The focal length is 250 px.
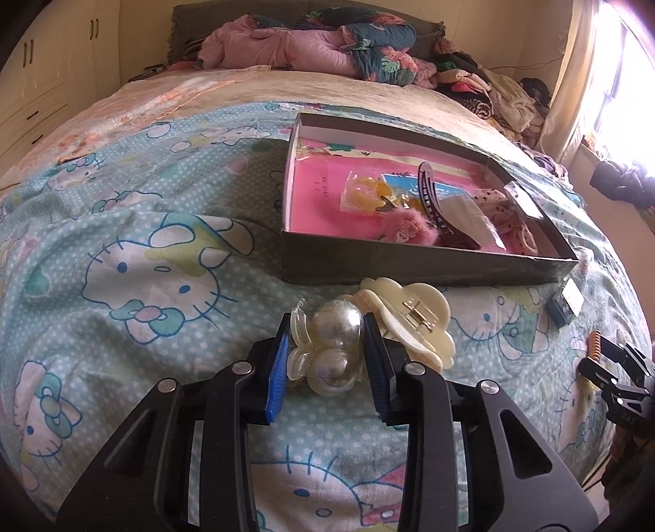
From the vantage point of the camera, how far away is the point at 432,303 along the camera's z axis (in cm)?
11.4

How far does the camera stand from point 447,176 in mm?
295

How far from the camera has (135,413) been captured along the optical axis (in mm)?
45

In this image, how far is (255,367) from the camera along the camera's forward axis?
0.244 ft

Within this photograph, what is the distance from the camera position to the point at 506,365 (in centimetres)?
13.1

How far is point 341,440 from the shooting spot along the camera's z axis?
9.6 cm

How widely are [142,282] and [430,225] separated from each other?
18.7cm

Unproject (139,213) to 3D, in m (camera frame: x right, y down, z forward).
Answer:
(-0.119, -0.030, 0.126)

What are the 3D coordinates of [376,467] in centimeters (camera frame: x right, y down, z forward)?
(2.3, 9.5, 8.5)

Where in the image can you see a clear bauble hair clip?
(327, 354)

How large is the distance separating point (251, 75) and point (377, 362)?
99.8cm

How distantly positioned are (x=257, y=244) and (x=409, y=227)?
99 millimetres

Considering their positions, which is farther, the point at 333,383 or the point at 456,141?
the point at 456,141

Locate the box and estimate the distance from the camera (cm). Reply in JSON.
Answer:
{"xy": [409, 266], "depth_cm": 14.4}

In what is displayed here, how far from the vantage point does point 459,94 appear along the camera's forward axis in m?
1.225

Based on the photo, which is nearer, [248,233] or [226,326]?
[226,326]

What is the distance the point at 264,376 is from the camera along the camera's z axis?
7.1 centimetres
